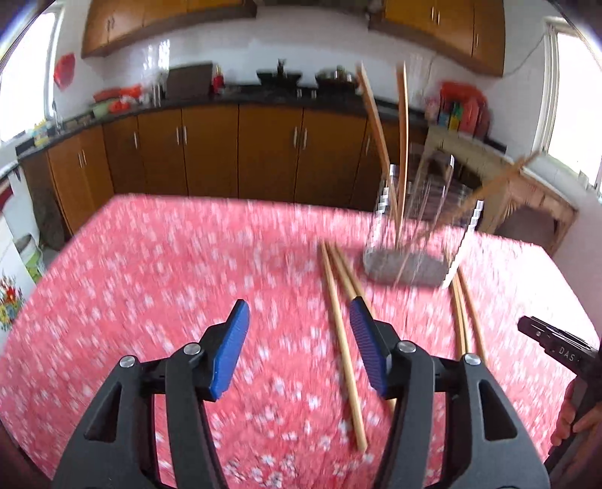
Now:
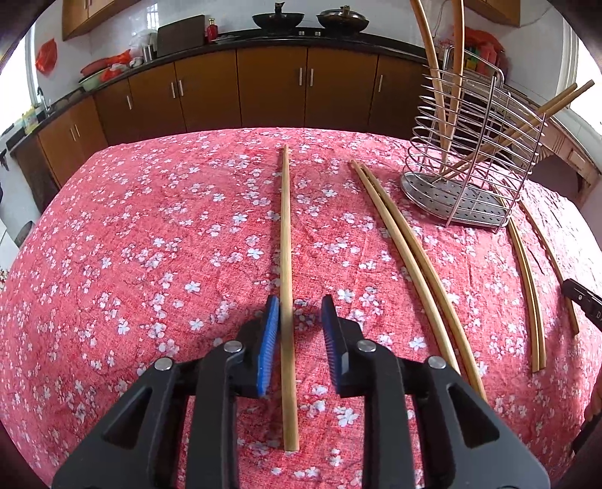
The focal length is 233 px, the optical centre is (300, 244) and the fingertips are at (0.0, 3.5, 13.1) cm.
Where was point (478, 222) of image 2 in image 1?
[421, 282]
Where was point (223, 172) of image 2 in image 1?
[234, 244]
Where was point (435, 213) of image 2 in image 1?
[385, 278]
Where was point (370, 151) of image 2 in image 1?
[343, 228]
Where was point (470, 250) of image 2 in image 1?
[410, 304]
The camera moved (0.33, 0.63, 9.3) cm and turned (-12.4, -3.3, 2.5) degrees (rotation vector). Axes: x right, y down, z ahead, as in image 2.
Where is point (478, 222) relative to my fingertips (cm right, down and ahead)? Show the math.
In image 1: (421, 282)
Lens distortion: too large to triangulate
Depth by eye ≈ 17.3 cm
Right of the camera ≈ 16.9 cm
Down from the camera ≈ -2.1 cm
Offset = (right, down, depth) − fingertips = (16.9, -2.1, 17.3) − (0.0, 3.5, 13.1) = (16.9, -5.6, 4.2) cm
Between the fingers? no
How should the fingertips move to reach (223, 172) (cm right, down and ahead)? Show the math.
In image 1: (234, 244)
Lens distortion: too large to triangulate
Depth by eye ≈ 21.3 cm
Right of the camera ≈ -7.6 cm
Down from the camera ≈ -7.1 cm
Offset = (right, down, depth) − fingertips = (-7.6, -7.1, 21.3) − (0.0, 3.5, 13.1) = (-7.6, -10.6, 8.2) cm
Between the fingers? no
